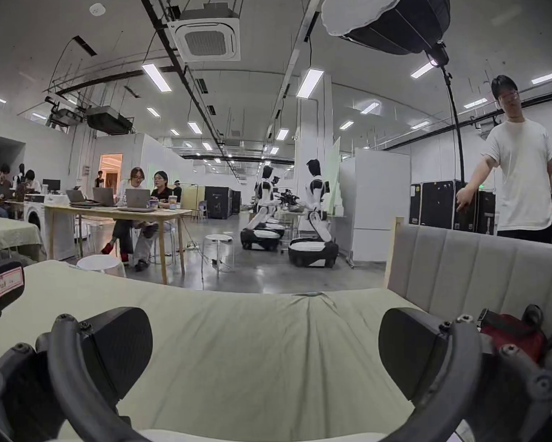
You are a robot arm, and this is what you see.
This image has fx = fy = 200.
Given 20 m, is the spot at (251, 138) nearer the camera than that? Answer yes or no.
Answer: yes
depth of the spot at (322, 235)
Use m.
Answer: 2.907 m
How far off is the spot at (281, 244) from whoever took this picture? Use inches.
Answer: 157.4 in
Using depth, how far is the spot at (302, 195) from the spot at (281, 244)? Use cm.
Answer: 142.9 cm
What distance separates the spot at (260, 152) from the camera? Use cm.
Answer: 866.8 cm
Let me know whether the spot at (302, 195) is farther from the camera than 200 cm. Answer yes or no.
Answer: yes
